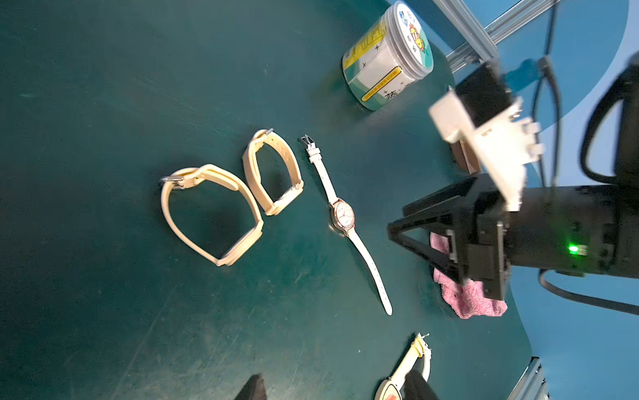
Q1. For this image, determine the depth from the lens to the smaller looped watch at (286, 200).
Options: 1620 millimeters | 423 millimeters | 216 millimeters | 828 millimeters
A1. 216 millimeters

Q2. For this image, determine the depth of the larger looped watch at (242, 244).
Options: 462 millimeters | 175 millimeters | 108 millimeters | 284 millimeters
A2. 175 millimeters

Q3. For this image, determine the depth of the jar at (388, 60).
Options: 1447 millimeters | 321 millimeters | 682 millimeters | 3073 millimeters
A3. 321 millimeters

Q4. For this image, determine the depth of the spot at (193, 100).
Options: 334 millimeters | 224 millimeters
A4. 224 millimeters

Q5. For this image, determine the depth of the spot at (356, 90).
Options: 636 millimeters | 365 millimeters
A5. 365 millimeters

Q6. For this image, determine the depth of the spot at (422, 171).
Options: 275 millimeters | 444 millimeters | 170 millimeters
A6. 444 millimeters

